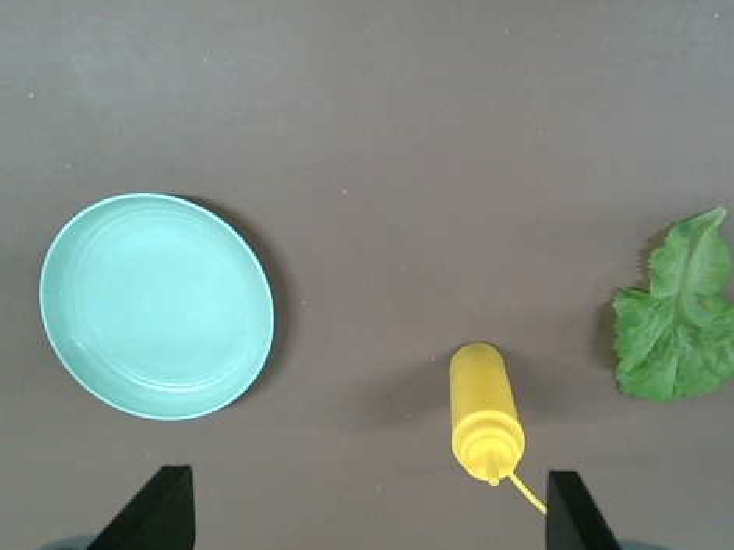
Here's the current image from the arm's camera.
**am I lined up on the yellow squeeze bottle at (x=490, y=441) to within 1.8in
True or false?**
False.

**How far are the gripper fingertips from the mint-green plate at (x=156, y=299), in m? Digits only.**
0.416

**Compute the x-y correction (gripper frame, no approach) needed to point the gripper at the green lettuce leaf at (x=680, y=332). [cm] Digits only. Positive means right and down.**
(+23.7, +3.7)

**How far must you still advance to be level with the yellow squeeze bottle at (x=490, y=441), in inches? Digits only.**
8.0

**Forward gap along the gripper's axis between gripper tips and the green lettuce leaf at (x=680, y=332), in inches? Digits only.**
13.3

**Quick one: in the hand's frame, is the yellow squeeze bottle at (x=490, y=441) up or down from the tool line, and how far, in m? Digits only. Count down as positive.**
+0.075

